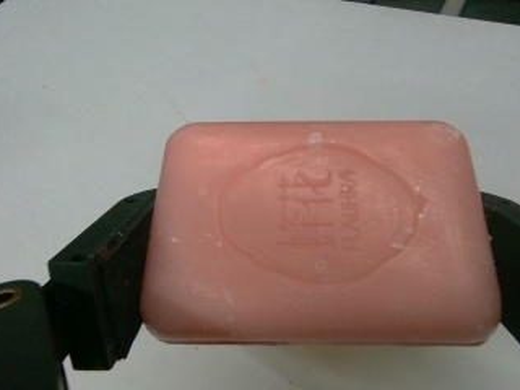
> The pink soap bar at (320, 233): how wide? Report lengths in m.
0.049
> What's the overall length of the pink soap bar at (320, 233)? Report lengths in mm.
74
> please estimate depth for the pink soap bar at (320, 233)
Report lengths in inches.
3.0
